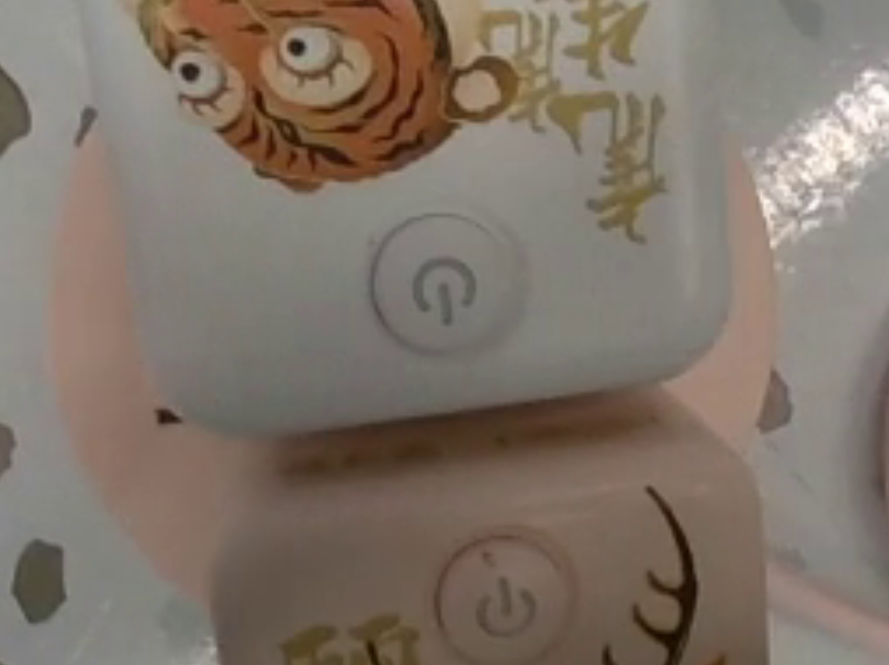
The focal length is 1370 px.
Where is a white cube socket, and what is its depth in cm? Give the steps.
Position in the image: (397, 29)
Endpoints: (101, 127), (705, 74)
Size in the image = √((705 − 101)² + (127 − 74)²) = 606 px
Actual size ≈ 5.4 cm
Depth = focal length × actual size / size in the image = 1370 × 5.4 / 606 = 12.2 cm
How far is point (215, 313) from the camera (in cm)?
12.3
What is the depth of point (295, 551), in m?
0.13
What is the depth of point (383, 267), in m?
0.12
